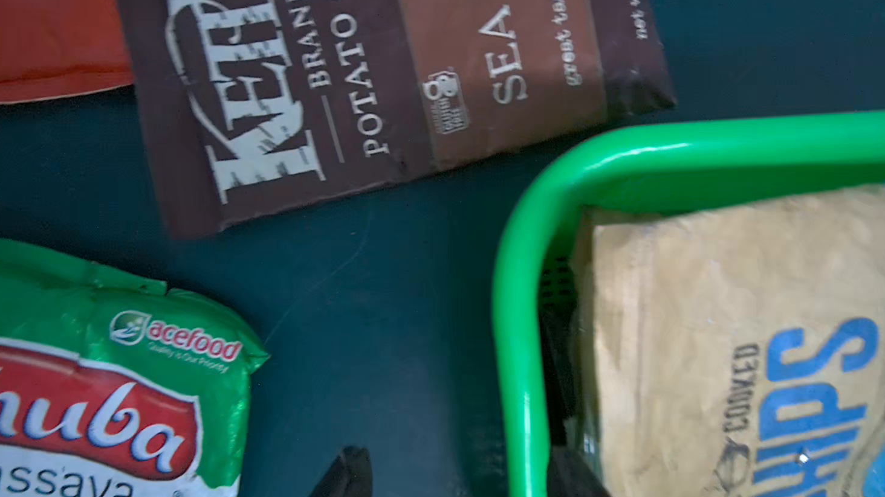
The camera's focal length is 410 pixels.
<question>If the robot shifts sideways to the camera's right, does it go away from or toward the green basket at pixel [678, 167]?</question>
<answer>toward</answer>
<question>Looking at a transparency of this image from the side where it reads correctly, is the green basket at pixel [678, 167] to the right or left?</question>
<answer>right</answer>
